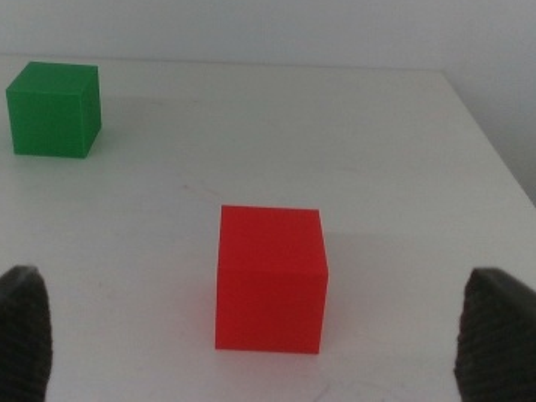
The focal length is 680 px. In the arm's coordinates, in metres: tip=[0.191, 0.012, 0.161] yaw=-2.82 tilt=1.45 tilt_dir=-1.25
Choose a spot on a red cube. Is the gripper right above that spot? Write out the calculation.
Red cube: pixel (270, 277)
Spot straight below the gripper: below the picture
Gap right in the picture ≈ 0.021 m
Gap up in the picture ≈ 0.151 m
Picture right, in the arm's axes = (cos(yaw), sin(yaw)) = (cos(-2.82), sin(-2.82)) = (-0.949, -0.316)
Picture up, in the arm's axes = (-sin(yaw), cos(yaw)) = (0.316, -0.949)
Move = gap right × picture right + gap up × picture up = 0.021 × (-0.949, -0.316) + 0.151 × (0.316, -0.949) = (0.028, -0.150) m
Goal = tip + move = (0.191, 0.012) + (0.028, -0.150) = (0.219, -0.138) m
Length of the move = √(0.028² + (-0.150)²) = 0.153 m
Lined up (within 0.02 m)? 0.153 ≥ 0.02, so no
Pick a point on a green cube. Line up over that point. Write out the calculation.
Green cube: pixel (54, 110)
Spot straight below the gripper: below the picture
Gap right in the picture ≈ -0.117 m
Gap up in the picture ≈ 0.331 m
Picture right, in the arm's axes = (cos(yaw), sin(yaw)) = (cos(-2.82), sin(-2.82)) = (-0.949, -0.316)
Picture up, in the arm's axes = (-sin(yaw), cos(yaw)) = (0.316, -0.949)
Move = gap right × picture right + gap up × picture up = -0.117 × (-0.949, -0.316) + 0.331 × (0.316, -0.949) = (0.216, -0.277) m
Goal = tip + move = (0.191, 0.012) + (0.216, -0.277) = (0.407, -0.265) m
Length of the move = √(0.216² + (-0.277)²) = 0.351 m
Lined up to begin with (within 0.02 m)? 0.351 ≥ 0.02, so no
